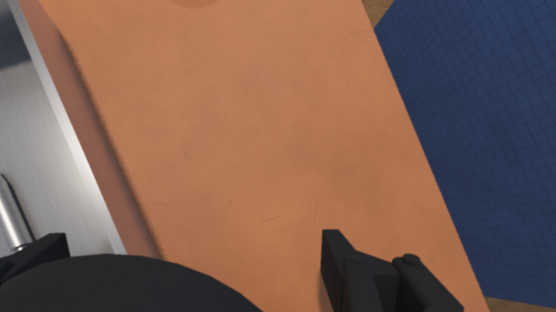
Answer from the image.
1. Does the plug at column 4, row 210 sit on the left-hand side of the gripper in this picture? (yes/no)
Yes.
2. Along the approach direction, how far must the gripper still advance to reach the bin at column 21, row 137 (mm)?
About 44 millimeters, forward only.
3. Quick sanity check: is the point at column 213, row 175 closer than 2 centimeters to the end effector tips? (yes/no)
No.
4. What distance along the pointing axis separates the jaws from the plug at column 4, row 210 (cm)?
2.0 centimeters.
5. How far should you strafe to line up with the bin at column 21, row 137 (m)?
0.089 meters to the left, more or less.
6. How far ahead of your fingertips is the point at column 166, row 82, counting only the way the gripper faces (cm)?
7.3 centimeters more.
